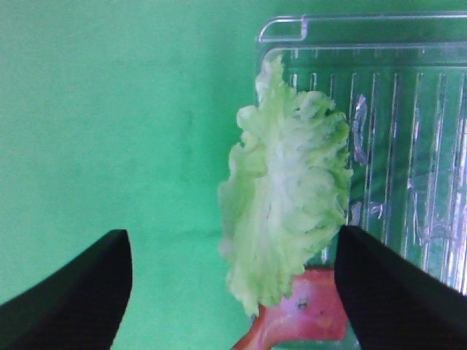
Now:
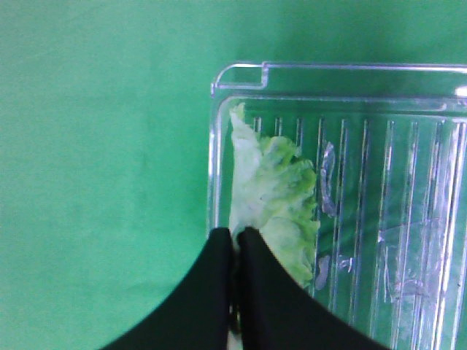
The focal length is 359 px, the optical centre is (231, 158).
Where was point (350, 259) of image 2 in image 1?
[381, 205]
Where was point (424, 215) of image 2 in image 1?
[452, 162]
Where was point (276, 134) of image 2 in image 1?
[311, 89]
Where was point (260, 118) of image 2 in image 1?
[295, 75]
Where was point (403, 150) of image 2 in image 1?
[432, 101]
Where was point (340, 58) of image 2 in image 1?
[371, 15]
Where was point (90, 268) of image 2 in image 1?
[143, 217]
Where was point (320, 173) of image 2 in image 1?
[353, 124]
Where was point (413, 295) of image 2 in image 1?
[441, 238]
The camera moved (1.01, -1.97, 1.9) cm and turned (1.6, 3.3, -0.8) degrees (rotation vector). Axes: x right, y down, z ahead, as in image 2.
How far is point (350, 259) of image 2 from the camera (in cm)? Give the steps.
Same point in image 1: (381, 205)
Lens distortion: small
Corrected for the turn = (381, 205) rotated by (-1.6, -3.3, 0.8) degrees = (357, 216)
Disparity in y = 216 - 259 = -43 px
Pixels from centre = 216 - 158 = 58 px
Depth = (focal length * move down - pixels from centre * move ahead) / disparity = (359 * (-1.97) - 58 * 1.9) / (-43) = (-707.23 - 110.2) / (-43) = -817.43 / (-43) = 19.0 cm
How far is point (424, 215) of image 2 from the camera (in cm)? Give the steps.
Same point in image 1: (452, 162)
Lens distortion: small
Corrected for the turn = (452, 162) rotated by (-1.6, -3.3, 0.8) degrees = (424, 175)
Disparity in y = 175 - 215 = -40 px
Pixels from centre = 175 - 158 = 17 px
Depth = (focal length * move down - pixels from centre * move ahead) / disparity = (359 * (-1.97) - 17 * 1.9) / (-40) = (-707.23 - 32.3) / (-40) = -739.53 / (-40) = 18.5 cm
